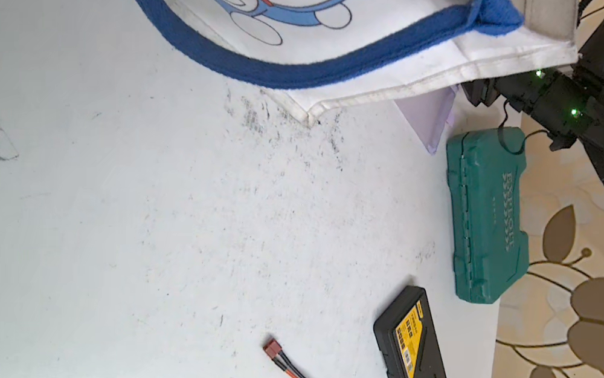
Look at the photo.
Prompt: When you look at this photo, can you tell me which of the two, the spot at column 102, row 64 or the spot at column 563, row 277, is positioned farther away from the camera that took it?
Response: The spot at column 563, row 277.

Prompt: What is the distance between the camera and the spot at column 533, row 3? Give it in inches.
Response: Approximately 9.3in.

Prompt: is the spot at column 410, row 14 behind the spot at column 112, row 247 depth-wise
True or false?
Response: False.

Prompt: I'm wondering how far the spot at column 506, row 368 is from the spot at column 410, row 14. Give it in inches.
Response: Approximately 29.6in.

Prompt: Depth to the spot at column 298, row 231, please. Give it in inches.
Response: Approximately 15.5in.

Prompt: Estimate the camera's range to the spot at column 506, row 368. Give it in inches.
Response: Approximately 29.1in.

